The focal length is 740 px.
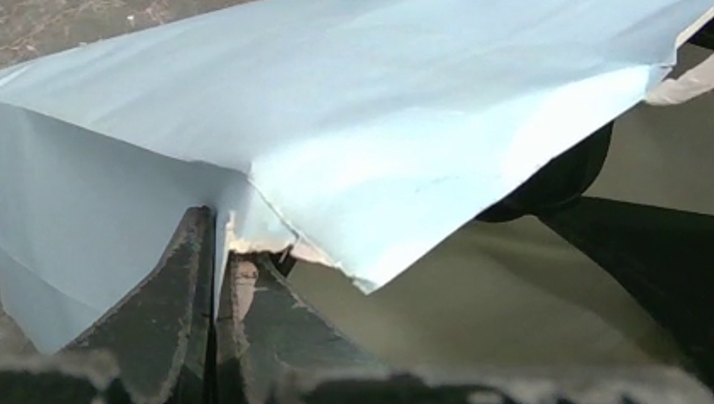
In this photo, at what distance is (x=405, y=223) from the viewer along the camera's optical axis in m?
0.119

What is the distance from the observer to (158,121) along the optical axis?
0.153 metres

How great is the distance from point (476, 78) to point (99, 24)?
13.17 inches

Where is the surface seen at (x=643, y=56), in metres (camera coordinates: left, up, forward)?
(-0.048, 0.025, 0.133)

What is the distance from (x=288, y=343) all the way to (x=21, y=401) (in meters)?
0.053

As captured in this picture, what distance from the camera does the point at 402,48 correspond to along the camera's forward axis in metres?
0.149

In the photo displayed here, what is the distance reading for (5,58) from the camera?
37.6 centimetres

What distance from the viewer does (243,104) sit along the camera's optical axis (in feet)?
0.471

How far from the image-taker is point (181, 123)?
0.483 ft

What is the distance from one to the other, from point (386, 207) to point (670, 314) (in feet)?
0.440

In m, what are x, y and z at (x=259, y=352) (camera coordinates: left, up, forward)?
(0.011, -0.016, 0.079)

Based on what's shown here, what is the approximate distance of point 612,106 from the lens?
0.130 m

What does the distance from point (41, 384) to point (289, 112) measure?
107 mm

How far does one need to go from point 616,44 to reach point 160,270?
88 mm

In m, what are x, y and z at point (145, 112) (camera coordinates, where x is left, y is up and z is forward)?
(0.047, 0.020, 0.158)

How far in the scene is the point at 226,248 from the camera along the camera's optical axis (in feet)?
0.385

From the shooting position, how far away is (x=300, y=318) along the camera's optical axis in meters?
0.091

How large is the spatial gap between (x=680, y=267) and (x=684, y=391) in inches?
8.19
